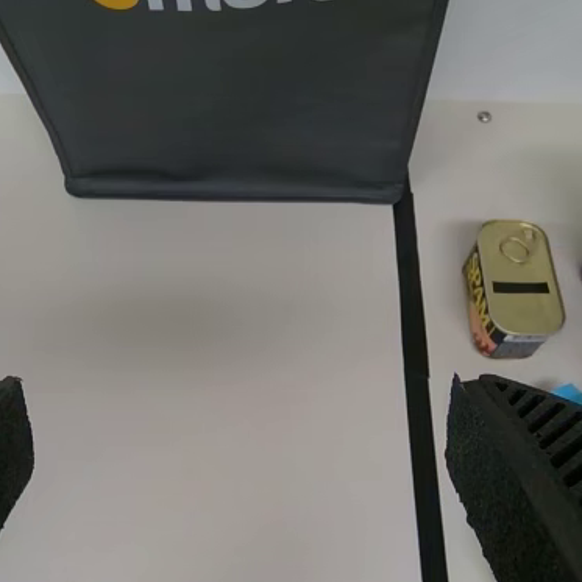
Question: For the slowest grab of the tin at (509, 276), should the gripper parked at the right or left edge of the picture be used?
Answer: left

Question: Which half of the photo could you skip when looking for the tin at (509, 276), right or left?
Answer: left

Question: Of left or right, which half of the picture lacks the black strip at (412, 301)?
Answer: left

